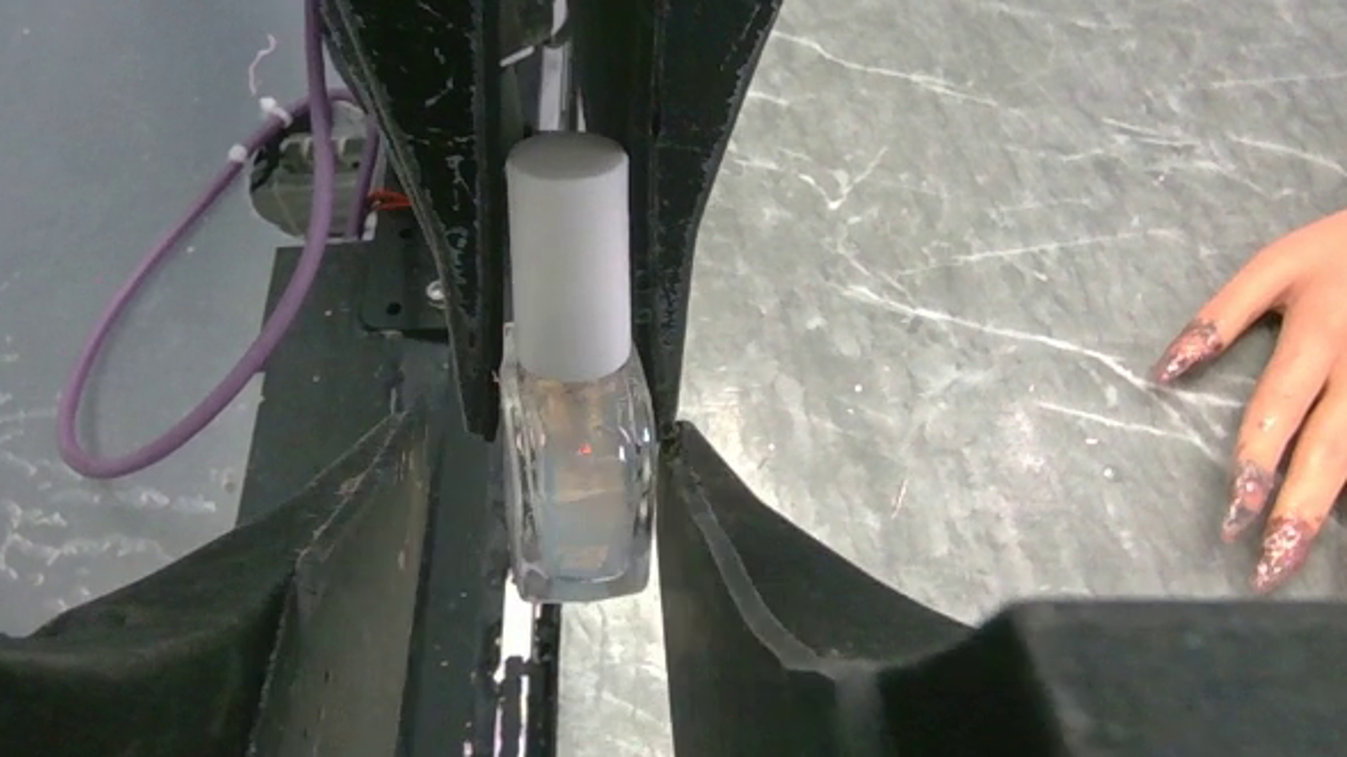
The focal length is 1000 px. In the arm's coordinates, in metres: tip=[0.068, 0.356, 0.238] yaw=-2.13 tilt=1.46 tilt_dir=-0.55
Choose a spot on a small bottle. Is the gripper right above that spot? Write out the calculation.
Small bottle: pixel (577, 410)
Going straight down, the gripper lands at: (540, 440)
Error right in the picture ≈ 0.007 m
Error up in the picture ≈ -0.002 m
Picture right, in the arm's axes = (cos(yaw), sin(yaw)) = (cos(-2.13), sin(-2.13)) = (-0.531, -0.848)
Picture up, in the arm's axes = (-sin(yaw), cos(yaw)) = (0.848, -0.531)
Move = error right × picture right + error up × picture up = 0.007 × (-0.531, -0.848) + (-0.002) × (0.848, -0.531) = (-0.005, -0.005) m
Goal = tip + move = (0.068, 0.356) + (-0.005, -0.005) = (0.063, 0.351) m
Distance to move = √((-0.005)² + (-0.005)²) = 0.007 m
Lined up (within 0.02 m)? 0.007 < 0.02, so yes
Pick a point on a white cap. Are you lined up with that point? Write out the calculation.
White cap: pixel (563, 165)
Going straight down, the gripper lands at: (540, 440)
Error right in the picture ≈ 0.008 m
Error up in the picture ≈ 0.016 m
Picture right, in the arm's axes = (cos(yaw), sin(yaw)) = (cos(-2.13), sin(-2.13)) = (-0.531, -0.848)
Picture up, in the arm's axes = (-sin(yaw), cos(yaw)) = (0.848, -0.531)
Move = error right × picture right + error up × picture up = 0.008 × (-0.531, -0.848) + 0.016 × (0.848, -0.531) = (0.009, -0.015) m
Goal = tip + move = (0.068, 0.356) + (0.009, -0.015) = (0.077, 0.341) m
Distance to move = √(0.009² + (-0.015)²) = 0.017 m
Lined up (within 0.02 m)? 0.017 < 0.02, so yes
